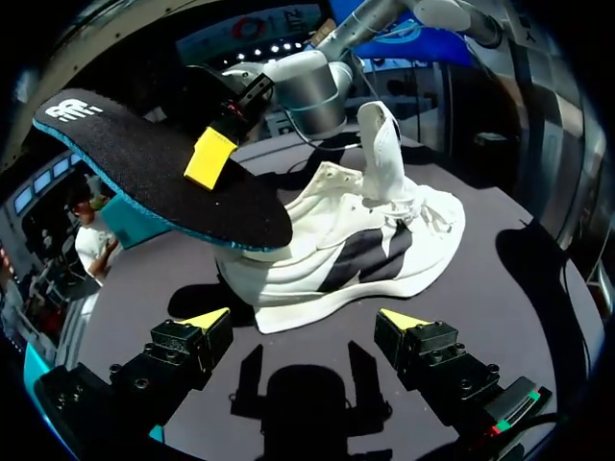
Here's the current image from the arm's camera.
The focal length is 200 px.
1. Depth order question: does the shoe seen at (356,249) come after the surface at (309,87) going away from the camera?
no
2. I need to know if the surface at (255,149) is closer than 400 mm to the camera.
no
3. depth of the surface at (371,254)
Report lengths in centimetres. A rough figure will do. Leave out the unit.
16
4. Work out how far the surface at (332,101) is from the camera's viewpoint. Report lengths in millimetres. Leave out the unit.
292
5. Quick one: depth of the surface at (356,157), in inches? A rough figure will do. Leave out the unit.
20
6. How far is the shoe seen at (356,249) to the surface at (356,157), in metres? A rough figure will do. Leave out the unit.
0.42
